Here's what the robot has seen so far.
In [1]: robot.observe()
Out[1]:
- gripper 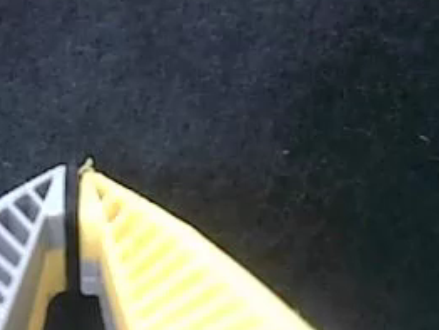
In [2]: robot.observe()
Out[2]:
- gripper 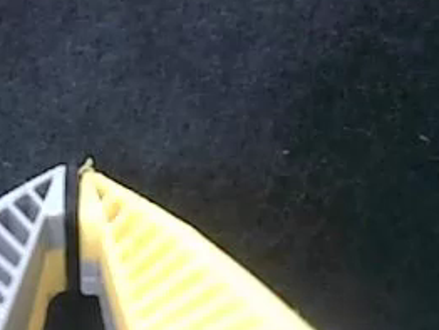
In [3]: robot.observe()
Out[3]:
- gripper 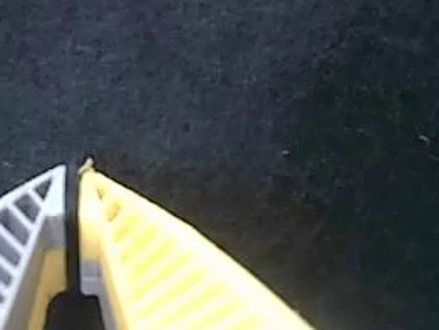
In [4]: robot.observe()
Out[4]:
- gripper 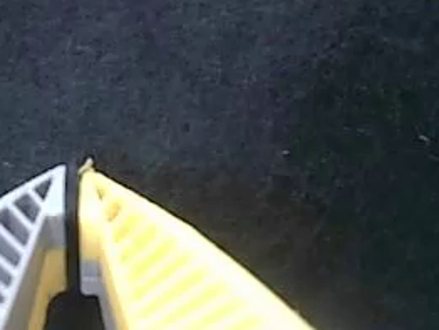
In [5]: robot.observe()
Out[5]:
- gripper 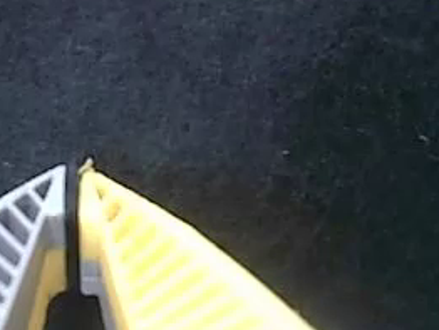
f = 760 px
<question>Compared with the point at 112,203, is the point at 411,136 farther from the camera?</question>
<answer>yes</answer>
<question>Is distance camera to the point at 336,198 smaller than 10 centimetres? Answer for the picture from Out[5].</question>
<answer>no</answer>
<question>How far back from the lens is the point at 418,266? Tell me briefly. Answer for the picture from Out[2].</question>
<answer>Close to 15.2 centimetres.</answer>
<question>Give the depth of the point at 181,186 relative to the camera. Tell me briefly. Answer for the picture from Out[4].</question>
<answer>Roughly 14.9 centimetres.</answer>
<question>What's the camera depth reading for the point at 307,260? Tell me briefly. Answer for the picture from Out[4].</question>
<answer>Estimated at 15.0 centimetres.</answer>
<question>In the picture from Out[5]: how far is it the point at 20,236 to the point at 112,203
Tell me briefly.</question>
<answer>About 1.6 centimetres.</answer>
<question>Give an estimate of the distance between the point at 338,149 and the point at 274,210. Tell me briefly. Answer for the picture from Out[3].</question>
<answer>roughly 1.7 centimetres</answer>
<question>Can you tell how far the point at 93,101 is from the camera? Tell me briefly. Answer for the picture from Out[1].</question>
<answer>The point at 93,101 sits about 14.8 centimetres away.</answer>
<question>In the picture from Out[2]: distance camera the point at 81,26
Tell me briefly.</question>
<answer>Roughly 14.7 centimetres from the viewpoint.</answer>
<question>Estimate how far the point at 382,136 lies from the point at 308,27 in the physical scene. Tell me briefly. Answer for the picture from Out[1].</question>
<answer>I'd say 2.5 centimetres.</answer>
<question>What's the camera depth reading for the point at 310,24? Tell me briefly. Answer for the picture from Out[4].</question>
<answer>It's about 14.7 centimetres away.</answer>
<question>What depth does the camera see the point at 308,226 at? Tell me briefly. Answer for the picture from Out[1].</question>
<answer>Estimated at 15.0 centimetres.</answer>
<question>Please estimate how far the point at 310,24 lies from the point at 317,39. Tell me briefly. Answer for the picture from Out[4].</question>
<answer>About 0.3 centimetres.</answer>
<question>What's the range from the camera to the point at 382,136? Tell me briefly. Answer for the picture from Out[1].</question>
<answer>The camera is 15.0 centimetres from the point at 382,136.</answer>
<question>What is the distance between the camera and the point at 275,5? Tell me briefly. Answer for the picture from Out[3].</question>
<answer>14.6 centimetres or so.</answer>
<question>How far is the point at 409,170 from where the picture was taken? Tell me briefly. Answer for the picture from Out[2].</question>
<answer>15.1 centimetres or so.</answer>
